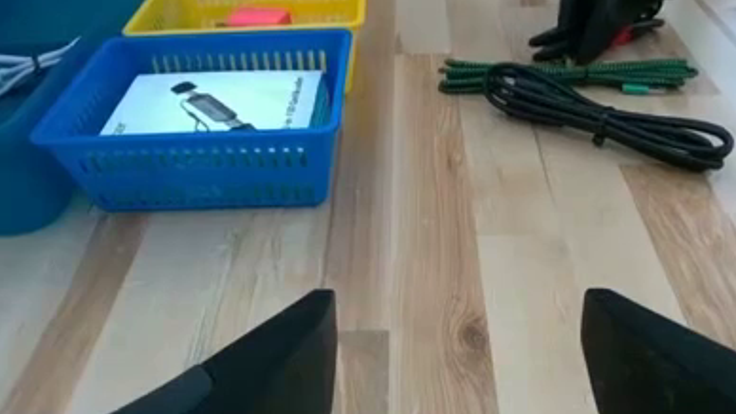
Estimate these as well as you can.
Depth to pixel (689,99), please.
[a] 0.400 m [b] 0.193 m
a
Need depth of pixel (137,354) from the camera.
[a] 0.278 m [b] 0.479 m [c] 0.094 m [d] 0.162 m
a
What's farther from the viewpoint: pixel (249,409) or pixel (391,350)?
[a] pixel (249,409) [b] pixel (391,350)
b
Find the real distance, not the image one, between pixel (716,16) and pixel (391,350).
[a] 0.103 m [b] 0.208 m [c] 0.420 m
c
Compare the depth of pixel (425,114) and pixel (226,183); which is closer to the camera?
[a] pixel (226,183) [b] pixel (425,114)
a
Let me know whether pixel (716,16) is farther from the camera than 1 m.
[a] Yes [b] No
b
